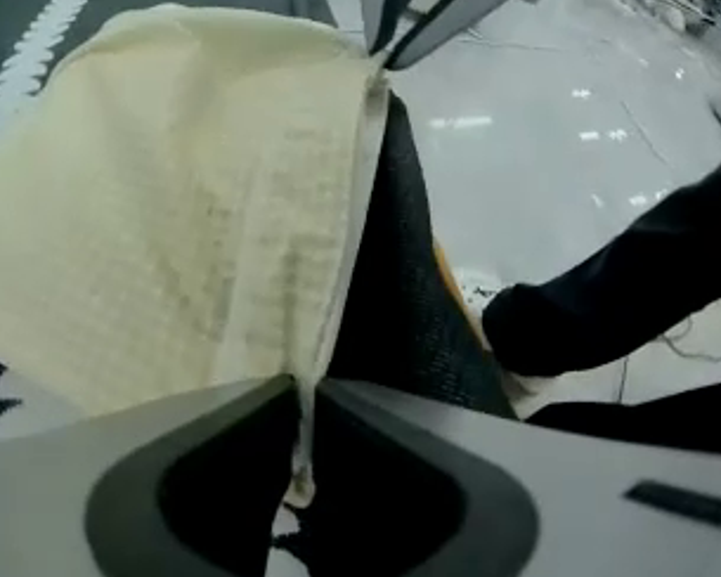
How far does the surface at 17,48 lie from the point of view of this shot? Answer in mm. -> 163mm
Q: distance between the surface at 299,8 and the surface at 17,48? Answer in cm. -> 26.0cm
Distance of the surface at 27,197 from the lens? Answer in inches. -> 4.6in
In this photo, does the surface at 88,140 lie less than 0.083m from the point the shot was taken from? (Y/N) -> N
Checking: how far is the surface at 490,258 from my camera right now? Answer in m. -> 0.943m
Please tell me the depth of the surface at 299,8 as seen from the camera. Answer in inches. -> 10.5in
